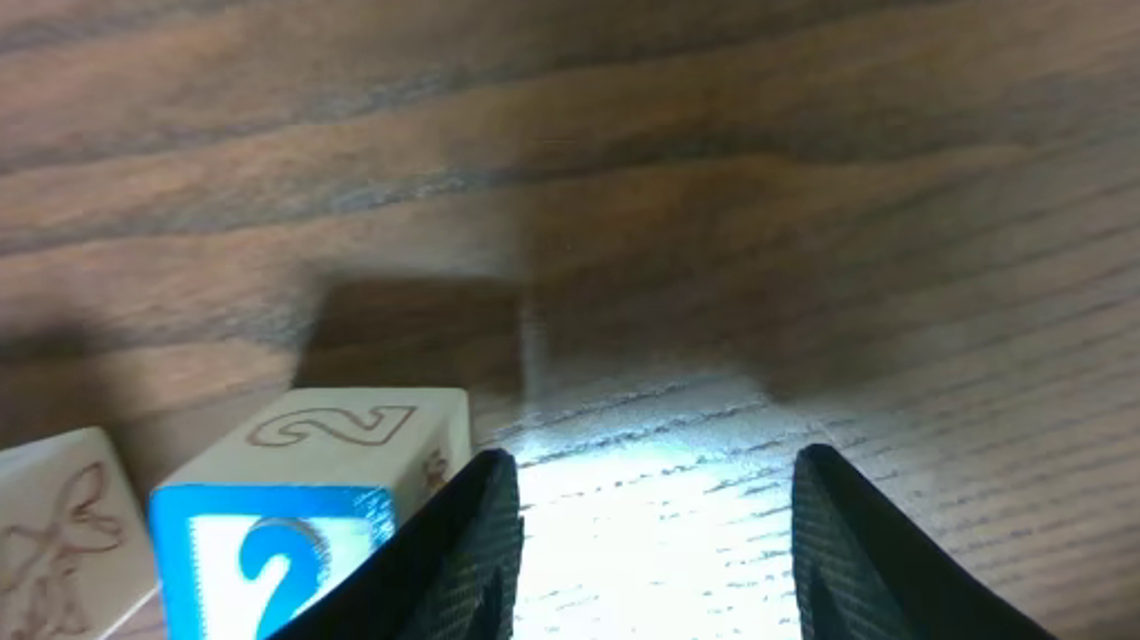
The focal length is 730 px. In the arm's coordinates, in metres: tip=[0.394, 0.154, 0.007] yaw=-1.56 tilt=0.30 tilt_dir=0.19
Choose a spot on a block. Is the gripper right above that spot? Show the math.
Block: at (293, 496)
Where the gripper would land: (653, 445)
Error right in the image ≈ -0.041 m
Error up in the image ≈ 0.005 m (measured parallel to the ground, though from here the point appears below the landing spot)
Image right, in the arm's axes = (cos(yaw), sin(yaw)) = (cos(-1.56), sin(-1.56)) = (0.011, -1.000)
Image up, in the arm's axes = (-sin(yaw), cos(yaw)) = (1.000, 0.011)
Move = error right × image right + error up × image up = -0.041 × (0.011, -1.000) + 0.005 × (1.000, 0.011) = (0.005, 0.041) m
Target = tip + move = (0.394, 0.154) + (0.005, 0.041) = (0.399, 0.195) m
Distance to move = √(0.005² + 0.041²) = 0.041 m
Lined up (within 0.02 m)? 0.041 ≥ 0.02, so no
